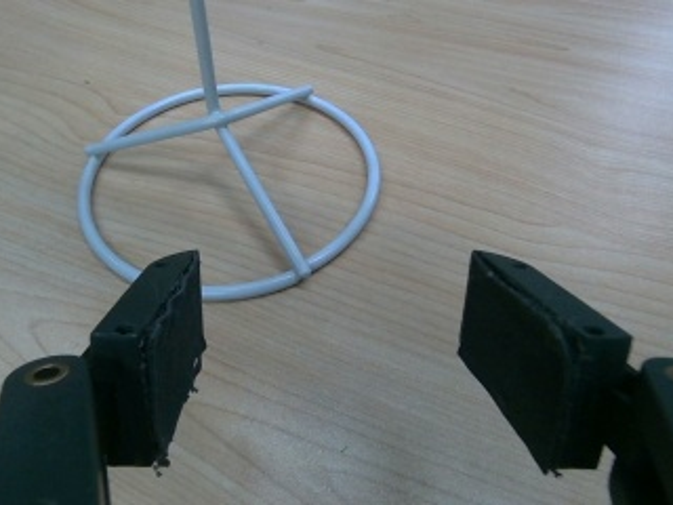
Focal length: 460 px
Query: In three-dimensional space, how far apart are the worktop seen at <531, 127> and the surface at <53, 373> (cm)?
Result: 23.9
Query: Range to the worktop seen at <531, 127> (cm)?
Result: 24.0
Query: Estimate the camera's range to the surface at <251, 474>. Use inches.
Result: 5.3
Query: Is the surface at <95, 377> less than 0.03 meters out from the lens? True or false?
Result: False
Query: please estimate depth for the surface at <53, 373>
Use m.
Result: 0.063
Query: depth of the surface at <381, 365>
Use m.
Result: 0.158
